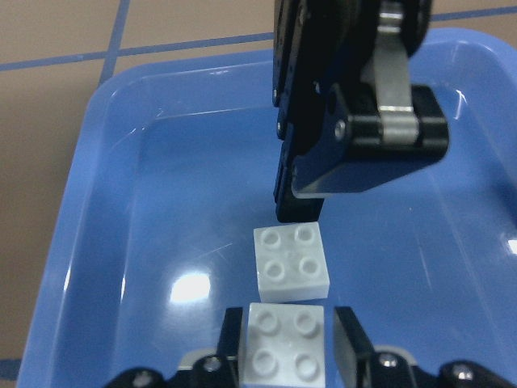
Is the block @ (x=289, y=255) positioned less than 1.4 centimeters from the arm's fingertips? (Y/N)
N
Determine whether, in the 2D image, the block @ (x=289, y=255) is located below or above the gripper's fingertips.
above
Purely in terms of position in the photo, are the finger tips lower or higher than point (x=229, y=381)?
higher
